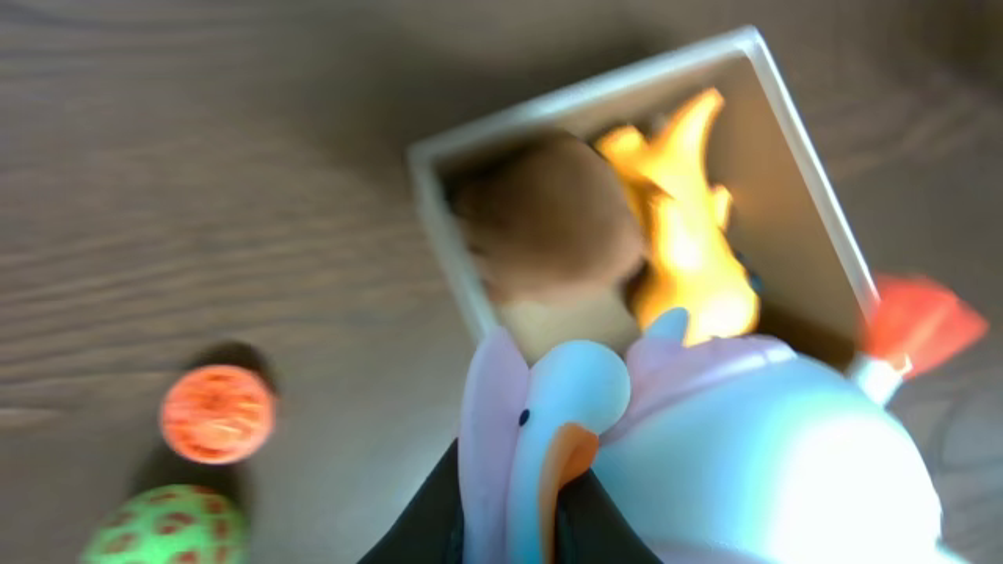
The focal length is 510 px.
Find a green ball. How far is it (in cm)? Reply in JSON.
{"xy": [165, 525], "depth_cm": 23.3}
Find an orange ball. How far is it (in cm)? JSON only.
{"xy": [217, 414], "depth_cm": 26.9}
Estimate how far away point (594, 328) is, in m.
0.333
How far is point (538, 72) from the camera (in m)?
0.347
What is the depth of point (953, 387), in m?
0.372
